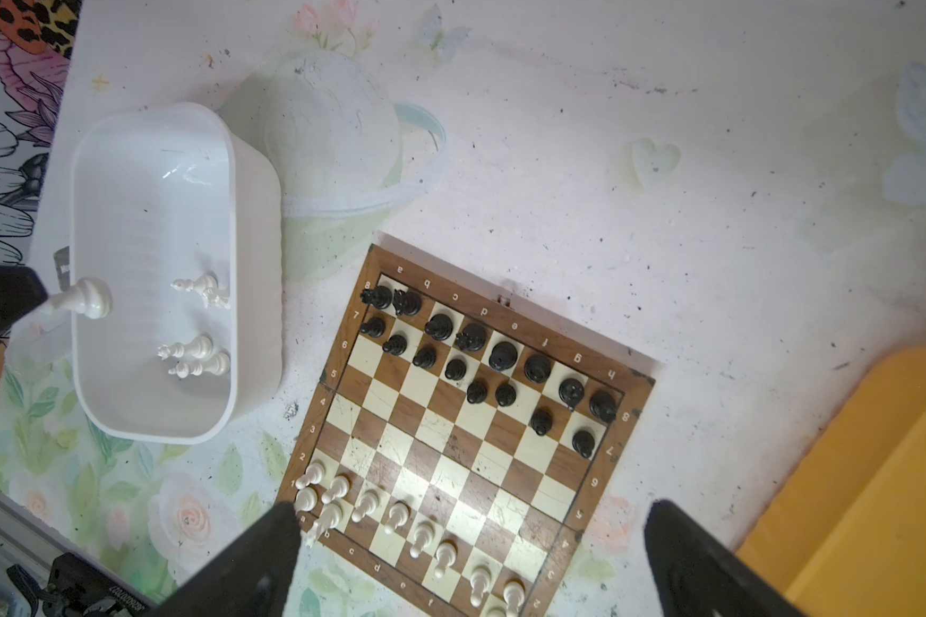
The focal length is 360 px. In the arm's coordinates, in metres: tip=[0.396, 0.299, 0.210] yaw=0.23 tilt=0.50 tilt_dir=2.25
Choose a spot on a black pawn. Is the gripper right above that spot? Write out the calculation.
Black pawn: at (583, 443)
Spot straight below the gripper: (524, 382)
Gap right in the image ≈ 0.043 m
Gap up in the image ≈ -0.038 m
Image right, in the arm's axes = (cos(yaw), sin(yaw)) = (cos(0.23), sin(0.23)) = (0.974, 0.228)
Image up, in the arm's axes = (-sin(yaw), cos(yaw)) = (-0.228, 0.974)
Move = gap right × image right + gap up × image up = 0.043 × (0.974, 0.228) + (-0.038) × (-0.228, 0.974) = (0.051, -0.027) m
Target = tip + move = (0.396, 0.299) + (0.051, -0.027) = (0.447, 0.272) m
Length of the move = √(0.051² + (-0.027)²) = 0.058 m
Lined up (within 0.02 m)? 0.058 ≥ 0.02, so no
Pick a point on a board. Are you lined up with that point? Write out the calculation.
Board: at (505, 491)
Spot straight below the gripper: (524, 382)
Gap right in the image ≈ -0.014 m
Gap up in the image ≈ -0.079 m
Image right, in the arm's axes = (cos(yaw), sin(yaw)) = (cos(0.23), sin(0.23)) = (0.974, 0.228)
Image up, in the arm's axes = (-sin(yaw), cos(yaw)) = (-0.228, 0.974)
Move = gap right × image right + gap up × image up = -0.014 × (0.974, 0.228) + (-0.079) × (-0.228, 0.974) = (0.004, -0.080) m
Target = tip + move = (0.396, 0.299) + (0.004, -0.080) = (0.400, 0.219) m
Length of the move = √(0.004² + (-0.080)²) = 0.080 m
Lined up (within 0.02 m)? 0.080 ≥ 0.02, so no
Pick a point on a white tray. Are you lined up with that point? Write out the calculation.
White tray: at (176, 193)
Spot straight below the gripper: (524, 382)
Gap right in the image ≈ -0.337 m
Gap up in the image ≈ 0.157 m
Image right, in the arm's axes = (cos(yaw), sin(yaw)) = (cos(0.23), sin(0.23)) = (0.974, 0.228)
Image up, in the arm's axes = (-sin(yaw), cos(yaw)) = (-0.228, 0.974)
Move = gap right × image right + gap up × image up = -0.337 × (0.974, 0.228) + 0.157 × (-0.228, 0.974) = (-0.364, 0.076) m
Target = tip + move = (0.396, 0.299) + (-0.364, 0.076) = (0.032, 0.375) m
Length of the move = √((-0.364)² + 0.076²) = 0.372 m
Lined up (within 0.02 m)? 0.372 ≥ 0.02, so no
